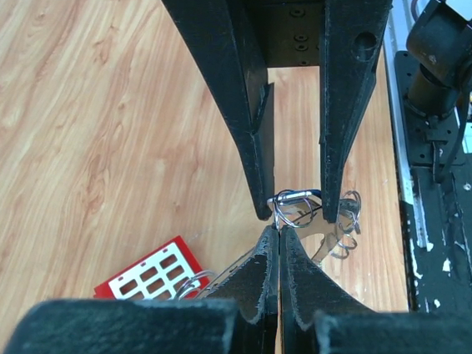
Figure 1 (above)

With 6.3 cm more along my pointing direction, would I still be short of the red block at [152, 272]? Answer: Yep.
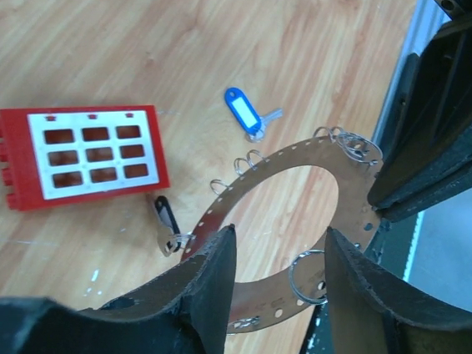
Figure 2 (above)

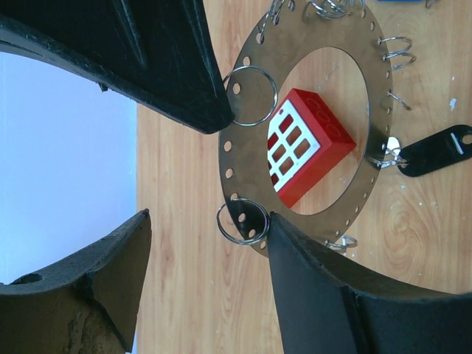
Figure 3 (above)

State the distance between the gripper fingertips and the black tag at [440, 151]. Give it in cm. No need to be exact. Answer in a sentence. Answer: The black tag at [440, 151] is 16 cm away.
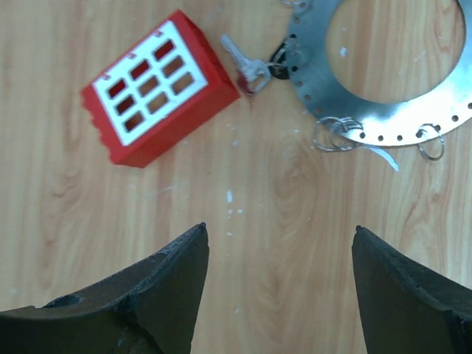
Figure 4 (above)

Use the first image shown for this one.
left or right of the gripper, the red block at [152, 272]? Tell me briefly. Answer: Left, judging by the image.
